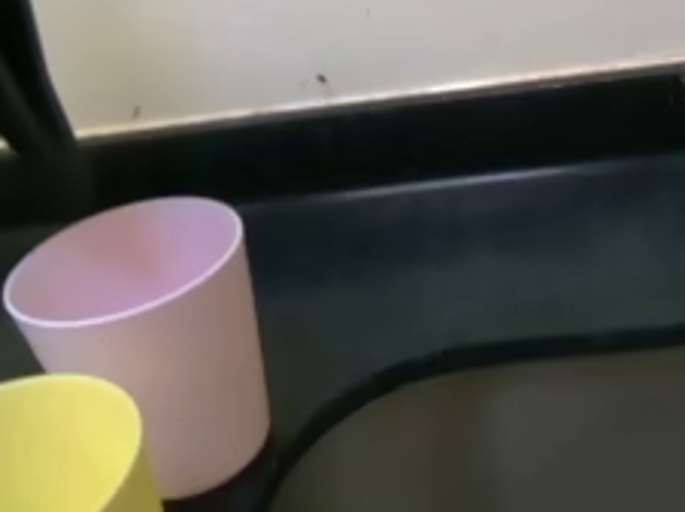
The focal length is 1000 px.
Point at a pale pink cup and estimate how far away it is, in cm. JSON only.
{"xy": [168, 322], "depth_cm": 30.8}
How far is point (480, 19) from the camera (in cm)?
48.9
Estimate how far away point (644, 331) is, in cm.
37.7
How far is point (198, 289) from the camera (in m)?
0.311
